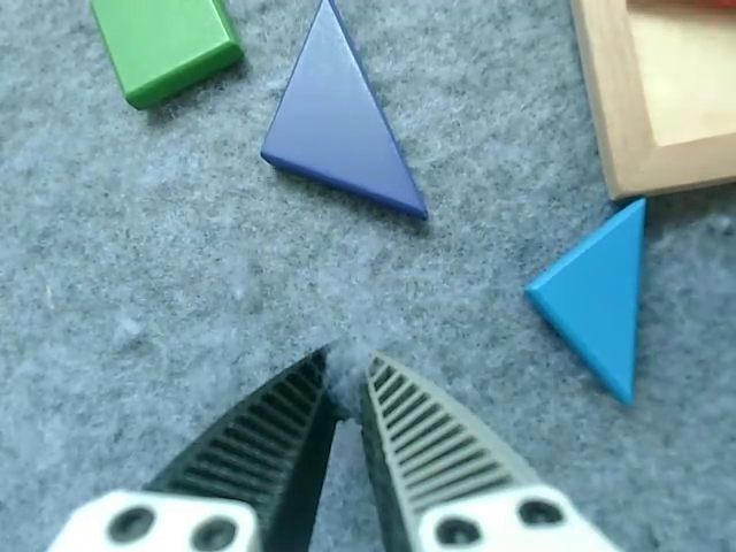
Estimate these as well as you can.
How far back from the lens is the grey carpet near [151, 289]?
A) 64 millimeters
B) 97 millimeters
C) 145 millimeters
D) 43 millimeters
C
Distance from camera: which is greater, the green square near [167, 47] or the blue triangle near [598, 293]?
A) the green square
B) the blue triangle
A
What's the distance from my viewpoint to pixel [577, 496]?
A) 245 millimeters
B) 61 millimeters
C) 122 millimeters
C
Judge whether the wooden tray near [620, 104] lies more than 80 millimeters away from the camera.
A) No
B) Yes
B
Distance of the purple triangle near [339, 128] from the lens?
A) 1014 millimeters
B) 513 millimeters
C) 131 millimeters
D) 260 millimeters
C
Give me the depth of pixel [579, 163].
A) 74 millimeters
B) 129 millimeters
B
